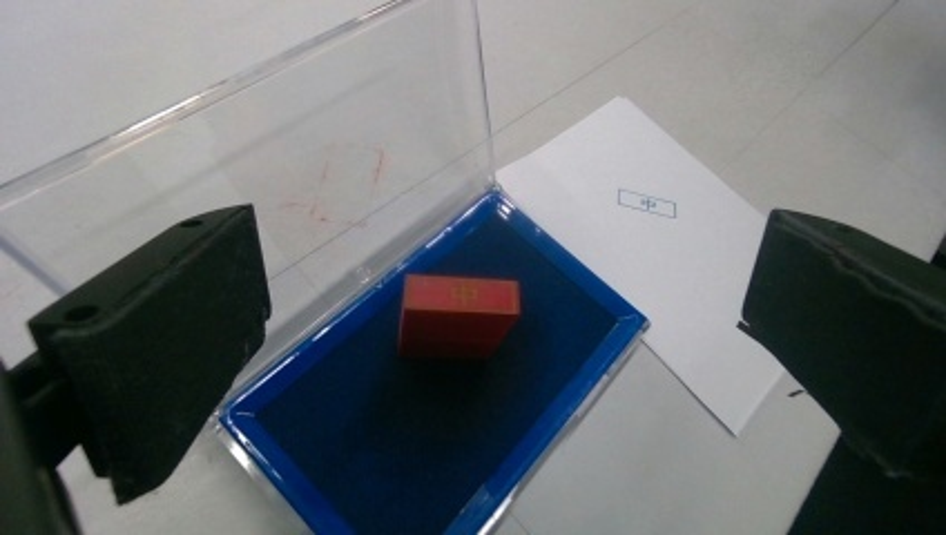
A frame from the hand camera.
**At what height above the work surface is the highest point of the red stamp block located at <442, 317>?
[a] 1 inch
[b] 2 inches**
b

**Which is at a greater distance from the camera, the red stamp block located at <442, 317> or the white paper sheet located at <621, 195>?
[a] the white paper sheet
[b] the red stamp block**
a

